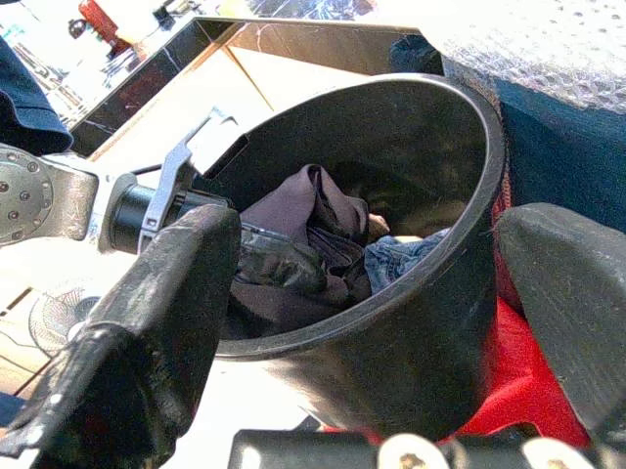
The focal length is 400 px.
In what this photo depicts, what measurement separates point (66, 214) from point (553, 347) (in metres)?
0.253

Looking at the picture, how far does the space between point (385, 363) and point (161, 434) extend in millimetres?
181

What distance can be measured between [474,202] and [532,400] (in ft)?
0.938

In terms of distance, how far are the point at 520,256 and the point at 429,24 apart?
21.2 cm

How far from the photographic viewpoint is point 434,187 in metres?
0.398

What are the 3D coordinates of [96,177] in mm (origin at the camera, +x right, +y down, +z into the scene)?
(-133, -33, 242)

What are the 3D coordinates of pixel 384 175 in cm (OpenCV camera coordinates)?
(8.1, -6.1, 43.6)

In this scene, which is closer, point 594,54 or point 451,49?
point 594,54

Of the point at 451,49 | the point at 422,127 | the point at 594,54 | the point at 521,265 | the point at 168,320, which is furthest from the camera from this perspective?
the point at 422,127

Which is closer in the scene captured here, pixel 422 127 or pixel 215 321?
pixel 215 321

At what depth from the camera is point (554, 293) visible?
80mm

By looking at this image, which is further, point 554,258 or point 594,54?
point 594,54

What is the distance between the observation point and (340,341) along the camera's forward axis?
0.635ft

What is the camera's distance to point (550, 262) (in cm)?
8.0

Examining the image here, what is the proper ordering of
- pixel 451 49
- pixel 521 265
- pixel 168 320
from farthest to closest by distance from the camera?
pixel 451 49, pixel 521 265, pixel 168 320

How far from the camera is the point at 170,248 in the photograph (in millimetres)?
71

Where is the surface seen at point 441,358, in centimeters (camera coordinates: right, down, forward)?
(8.5, 8.4, 25.7)

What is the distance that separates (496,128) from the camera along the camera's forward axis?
0.249 metres

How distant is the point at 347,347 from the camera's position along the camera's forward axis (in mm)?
200

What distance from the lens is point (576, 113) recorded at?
0.670 ft

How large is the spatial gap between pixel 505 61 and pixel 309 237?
0.241 meters

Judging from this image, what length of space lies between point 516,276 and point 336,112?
0.348 m

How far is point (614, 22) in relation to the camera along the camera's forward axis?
0.150 metres
